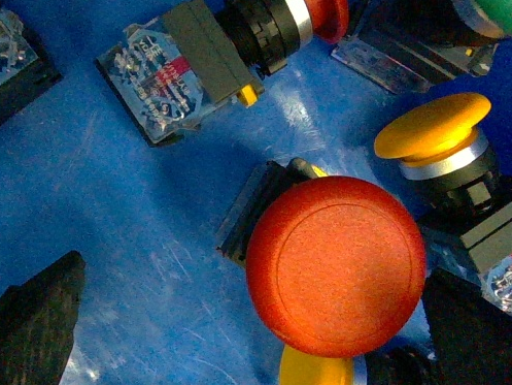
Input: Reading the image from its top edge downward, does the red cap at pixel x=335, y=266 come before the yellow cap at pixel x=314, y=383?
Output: Yes
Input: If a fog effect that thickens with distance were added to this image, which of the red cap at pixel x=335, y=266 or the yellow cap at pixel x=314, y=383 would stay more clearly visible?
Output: The red cap
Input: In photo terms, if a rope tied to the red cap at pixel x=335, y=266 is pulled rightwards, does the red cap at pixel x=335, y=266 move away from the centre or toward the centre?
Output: Away from the centre
